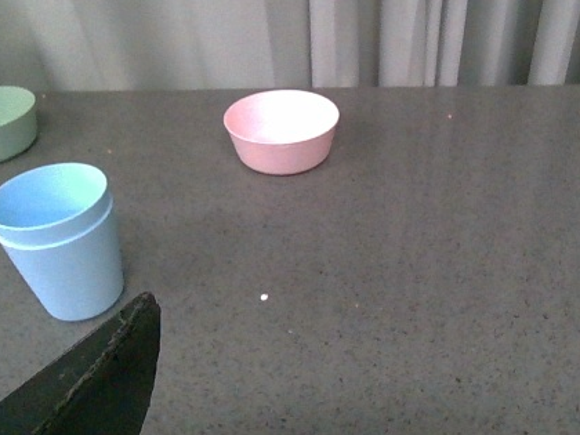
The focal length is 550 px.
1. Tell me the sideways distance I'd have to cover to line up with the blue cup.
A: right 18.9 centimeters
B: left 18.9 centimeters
B
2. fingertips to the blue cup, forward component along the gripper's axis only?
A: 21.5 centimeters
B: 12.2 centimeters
A
